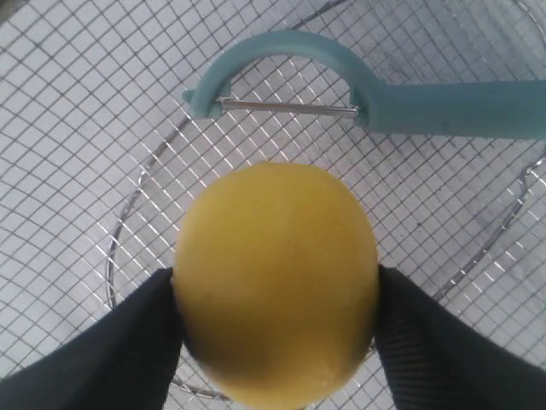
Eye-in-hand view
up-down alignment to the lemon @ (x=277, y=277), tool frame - Up: 20 millimeters.
